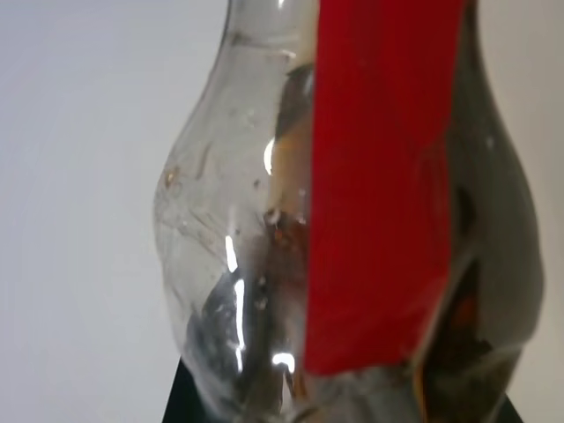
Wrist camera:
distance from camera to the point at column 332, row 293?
about 149 millimetres
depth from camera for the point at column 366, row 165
about 164 millimetres
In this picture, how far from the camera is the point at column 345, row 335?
about 109 millimetres
